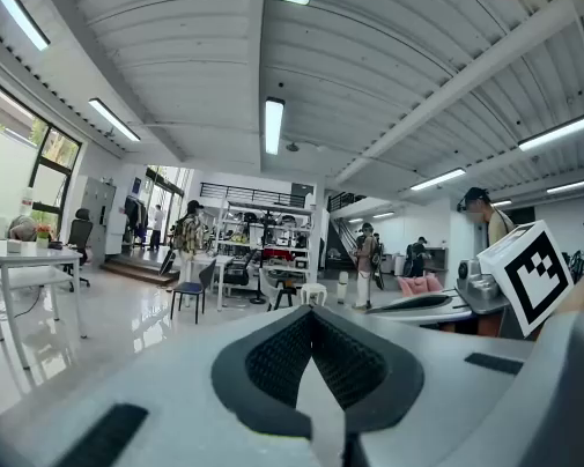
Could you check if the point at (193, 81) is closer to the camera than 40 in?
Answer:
no
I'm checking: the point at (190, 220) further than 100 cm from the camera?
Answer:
yes
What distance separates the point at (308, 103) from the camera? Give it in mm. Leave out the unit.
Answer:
1877
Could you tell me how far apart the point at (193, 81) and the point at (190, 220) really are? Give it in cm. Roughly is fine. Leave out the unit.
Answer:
201
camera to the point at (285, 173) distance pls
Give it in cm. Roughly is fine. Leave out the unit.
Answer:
410
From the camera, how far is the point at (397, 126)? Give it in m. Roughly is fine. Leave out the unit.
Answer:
1.89
